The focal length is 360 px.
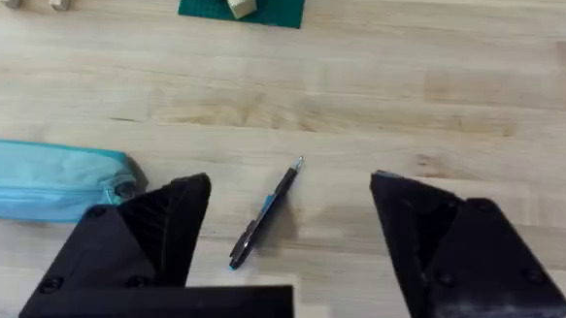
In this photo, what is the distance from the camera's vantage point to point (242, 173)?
41.4 centimetres

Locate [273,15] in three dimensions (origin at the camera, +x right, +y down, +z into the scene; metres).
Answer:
(-0.012, -0.183, 0.452)

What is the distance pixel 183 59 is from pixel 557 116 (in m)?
0.454

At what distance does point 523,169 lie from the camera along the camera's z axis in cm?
39.9

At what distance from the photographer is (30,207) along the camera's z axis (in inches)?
14.17

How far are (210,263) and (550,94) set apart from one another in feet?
1.451

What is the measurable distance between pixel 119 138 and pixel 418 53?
0.378 meters

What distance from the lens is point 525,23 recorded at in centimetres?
43.6

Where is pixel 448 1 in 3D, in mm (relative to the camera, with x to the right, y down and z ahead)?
(210, -201, 447)

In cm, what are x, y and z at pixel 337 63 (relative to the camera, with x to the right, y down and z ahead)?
(6.7, -11.8, 43.6)

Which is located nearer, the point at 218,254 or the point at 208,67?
the point at 218,254

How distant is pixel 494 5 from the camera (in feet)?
1.452

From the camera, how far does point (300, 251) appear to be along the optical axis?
0.392 meters

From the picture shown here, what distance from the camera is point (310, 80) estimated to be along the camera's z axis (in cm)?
43.3

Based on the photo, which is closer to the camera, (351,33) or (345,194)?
(345,194)

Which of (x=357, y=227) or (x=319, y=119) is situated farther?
(x=319, y=119)

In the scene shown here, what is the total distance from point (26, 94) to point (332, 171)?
0.392m

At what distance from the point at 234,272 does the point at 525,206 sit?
0.331 meters

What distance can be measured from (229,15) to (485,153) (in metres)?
0.354

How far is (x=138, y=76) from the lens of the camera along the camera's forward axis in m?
0.445

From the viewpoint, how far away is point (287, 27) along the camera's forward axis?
0.449 meters
